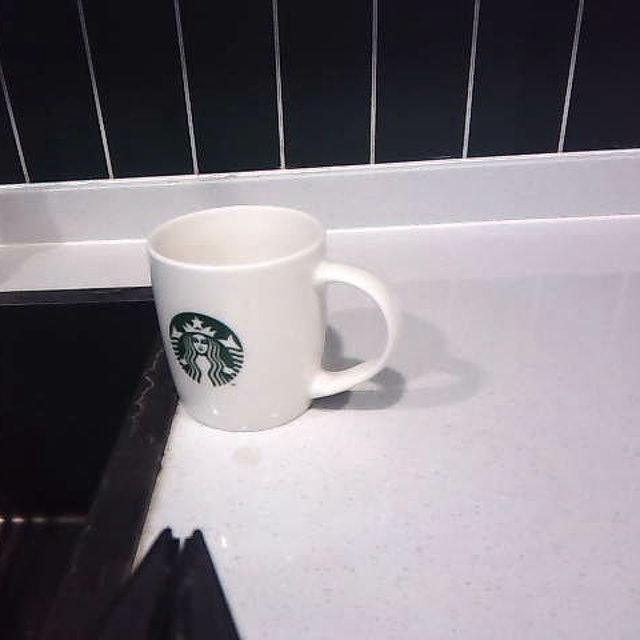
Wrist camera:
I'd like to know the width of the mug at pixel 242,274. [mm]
107 millimetres
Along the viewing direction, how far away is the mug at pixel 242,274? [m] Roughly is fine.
0.26 metres
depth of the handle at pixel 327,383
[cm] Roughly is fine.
30 centimetres
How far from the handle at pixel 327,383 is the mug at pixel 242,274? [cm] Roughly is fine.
8 centimetres
